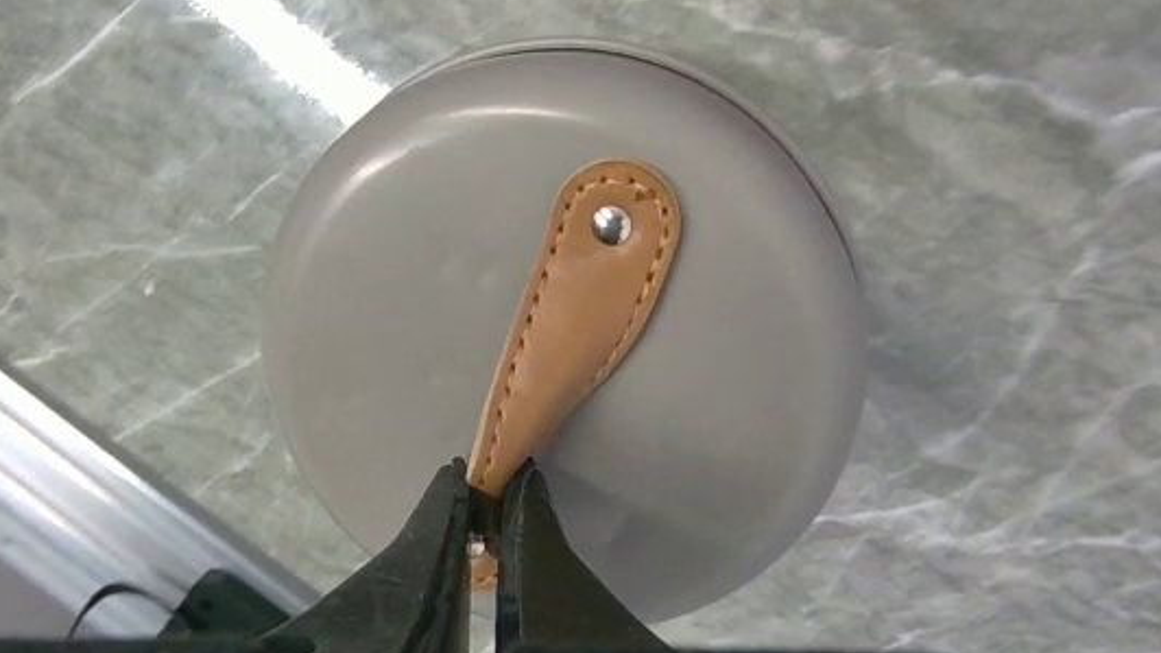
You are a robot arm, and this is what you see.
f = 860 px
What's the physical length of the brown strap at (590, 291)?
Options: 4.6 cm | 7.8 cm
Answer:
4.6 cm
Tell me the width of the brown strap at (590, 291) in the real world. (in centimetres)
Answer:
1.8 cm.
From where this photo was taken, how far away is the brown strap at (590, 291)?
Options: 21.4 cm | 13.2 cm
Answer:
13.2 cm
Tell me how far it is between the brown strap at (590, 291) and the grey lid at (703, 459).
Options: 3.6 cm | 2.3 cm | 1.4 cm
Answer:
3.6 cm
How far from the camera would you say the grey lid is?
Options: 34.7 cm | 22.4 cm | 14.4 cm
Answer:
14.4 cm
